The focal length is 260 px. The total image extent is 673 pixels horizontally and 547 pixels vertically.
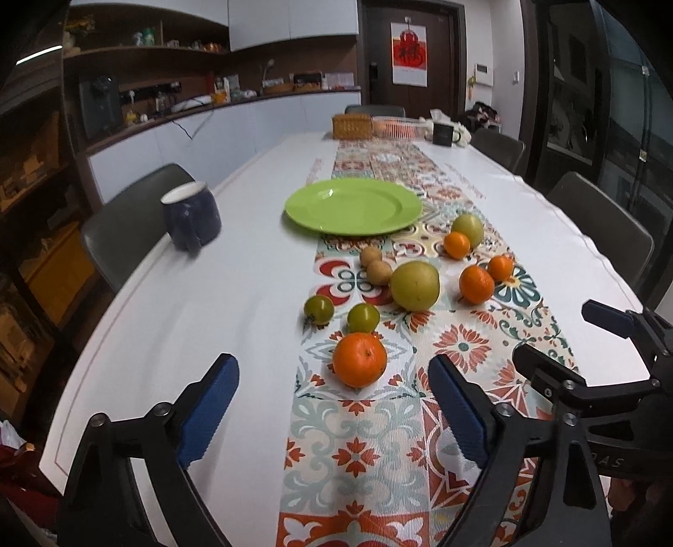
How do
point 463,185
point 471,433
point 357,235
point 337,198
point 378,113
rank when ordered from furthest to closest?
point 378,113, point 463,185, point 337,198, point 357,235, point 471,433

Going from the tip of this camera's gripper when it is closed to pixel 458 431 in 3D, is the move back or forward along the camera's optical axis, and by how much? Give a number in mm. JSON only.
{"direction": "back", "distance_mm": 55}

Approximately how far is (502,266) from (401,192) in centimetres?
23.6

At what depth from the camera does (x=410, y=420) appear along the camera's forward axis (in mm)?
169

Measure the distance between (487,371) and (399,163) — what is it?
61.1 cm

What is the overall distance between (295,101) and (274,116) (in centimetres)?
21.1

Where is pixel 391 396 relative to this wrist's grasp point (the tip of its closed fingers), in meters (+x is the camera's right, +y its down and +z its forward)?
(0.045, 0.051, 0.056)

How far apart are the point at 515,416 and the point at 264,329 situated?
221 millimetres

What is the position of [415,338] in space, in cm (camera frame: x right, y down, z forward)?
(7.5, 4.8, 22.6)

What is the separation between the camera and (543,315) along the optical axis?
0.229 meters

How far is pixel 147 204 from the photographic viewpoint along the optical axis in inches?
16.73

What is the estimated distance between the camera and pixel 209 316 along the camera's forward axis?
10.10 inches

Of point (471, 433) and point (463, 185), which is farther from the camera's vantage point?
point (463, 185)

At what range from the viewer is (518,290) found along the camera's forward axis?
26.2cm

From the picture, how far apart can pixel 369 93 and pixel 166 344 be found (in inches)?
100.08

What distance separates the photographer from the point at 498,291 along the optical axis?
0.863 feet

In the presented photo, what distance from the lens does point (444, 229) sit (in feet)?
1.203

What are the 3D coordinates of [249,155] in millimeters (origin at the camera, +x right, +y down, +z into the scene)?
(-664, -1028, 1775)

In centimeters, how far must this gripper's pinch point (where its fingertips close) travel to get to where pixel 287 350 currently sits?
10.4

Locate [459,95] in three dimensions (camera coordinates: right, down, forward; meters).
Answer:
(1.151, -1.741, 1.679)

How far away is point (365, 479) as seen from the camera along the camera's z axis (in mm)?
139

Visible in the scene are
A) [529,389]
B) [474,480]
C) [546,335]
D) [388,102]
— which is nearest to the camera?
[474,480]

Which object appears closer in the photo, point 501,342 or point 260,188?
point 501,342

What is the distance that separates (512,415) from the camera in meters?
0.062

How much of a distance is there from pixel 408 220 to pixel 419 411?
10.23 inches

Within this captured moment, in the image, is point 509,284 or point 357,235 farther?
point 357,235

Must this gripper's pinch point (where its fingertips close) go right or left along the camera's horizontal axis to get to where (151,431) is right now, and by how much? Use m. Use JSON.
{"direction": "left", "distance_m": 0.056}
